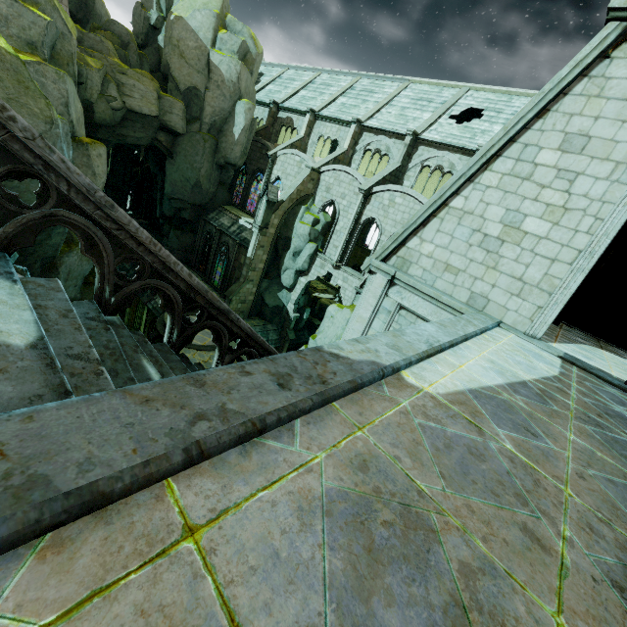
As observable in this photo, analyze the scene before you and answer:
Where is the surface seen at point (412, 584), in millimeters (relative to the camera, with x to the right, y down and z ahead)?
(418, 1140, 1319)

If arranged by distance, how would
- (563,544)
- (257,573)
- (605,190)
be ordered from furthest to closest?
(605,190)
(563,544)
(257,573)

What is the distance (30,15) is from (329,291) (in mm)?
35811

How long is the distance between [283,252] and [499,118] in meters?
19.9

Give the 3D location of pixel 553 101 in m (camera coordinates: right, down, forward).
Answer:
(4.99, -4.42, 6.53)

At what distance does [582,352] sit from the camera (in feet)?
26.5

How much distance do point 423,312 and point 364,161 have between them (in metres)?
36.2

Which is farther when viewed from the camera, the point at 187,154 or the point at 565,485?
the point at 187,154

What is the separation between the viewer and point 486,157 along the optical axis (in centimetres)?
721

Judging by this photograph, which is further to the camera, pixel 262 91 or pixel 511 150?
pixel 262 91

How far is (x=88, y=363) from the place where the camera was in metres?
2.18

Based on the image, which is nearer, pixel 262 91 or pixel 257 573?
pixel 257 573

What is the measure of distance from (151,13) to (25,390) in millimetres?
44694

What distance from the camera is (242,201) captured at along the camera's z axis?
34594 millimetres

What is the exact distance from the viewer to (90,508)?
3.67ft

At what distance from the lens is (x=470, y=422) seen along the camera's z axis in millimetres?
2719

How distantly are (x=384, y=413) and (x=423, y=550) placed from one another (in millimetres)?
956

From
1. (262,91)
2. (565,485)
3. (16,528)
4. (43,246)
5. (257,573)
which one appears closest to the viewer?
(16,528)

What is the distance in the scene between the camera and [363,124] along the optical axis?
2834 centimetres

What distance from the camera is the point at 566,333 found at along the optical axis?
1020 centimetres

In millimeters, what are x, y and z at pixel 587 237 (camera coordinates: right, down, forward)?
(5514, -1529, 6312)

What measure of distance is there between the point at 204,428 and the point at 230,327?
351 centimetres

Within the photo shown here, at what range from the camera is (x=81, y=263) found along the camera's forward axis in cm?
1419
